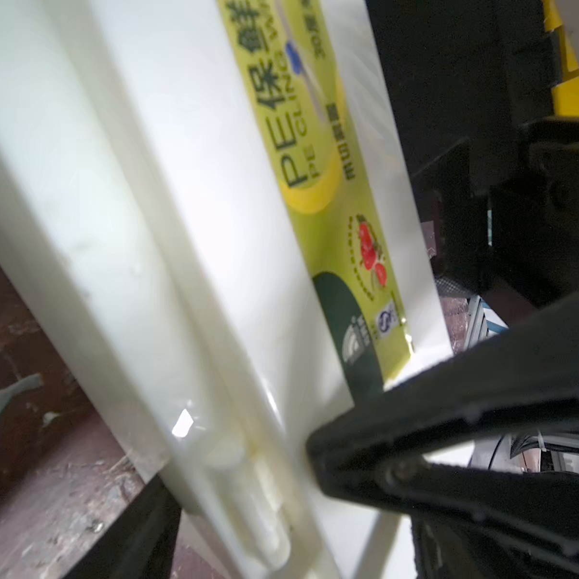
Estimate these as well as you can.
Per the end effector's camera, does it need to go up or down to point at the label near 278,33?
(A) down
(B) up
-> B
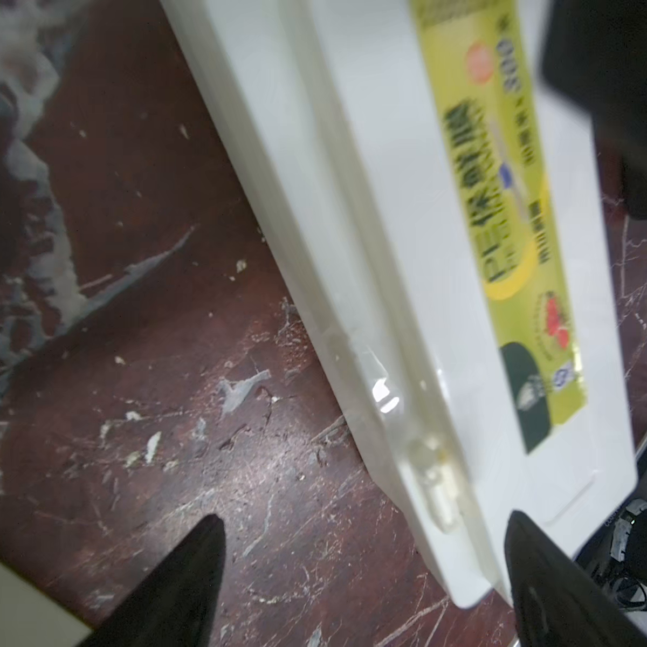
Per the end effector's camera, does it need to go up or down to point at the label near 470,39?
(A) up
(B) down
-> A
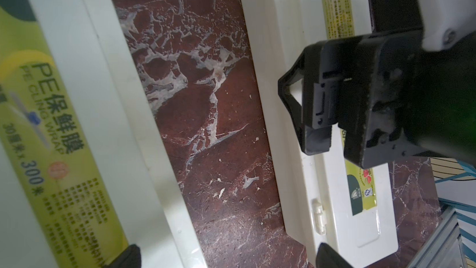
Per the end effector's camera, does it need to go up or down to point at the label near 54,183?
(A) up
(B) down
-> A
